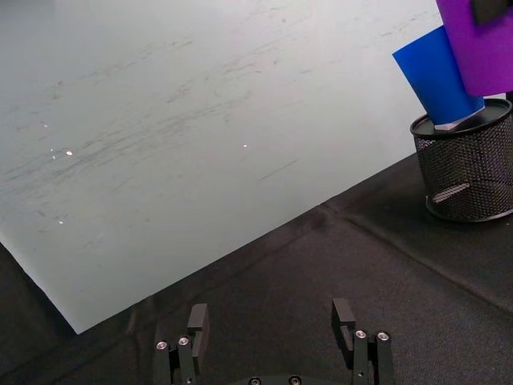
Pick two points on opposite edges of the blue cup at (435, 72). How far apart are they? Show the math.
True span ≈ 8.5 cm
Opposite edges: (417, 39), (463, 121)
Span in pixels = sqrt((463 - 417)^2 + (121 - 39)^2) = 94 px
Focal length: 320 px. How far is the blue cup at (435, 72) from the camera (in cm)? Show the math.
Depth = focal length * true span / span in pixels = 320 * 8.5 / 94 = 28.9 cm
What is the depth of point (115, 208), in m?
0.649
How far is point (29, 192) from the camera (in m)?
0.587
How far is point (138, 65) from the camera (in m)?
0.587
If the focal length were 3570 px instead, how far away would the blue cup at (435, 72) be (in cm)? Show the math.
Depth = focal length * true span / span in pixels = 3570 * 8.5 / 94 = 322.8 cm
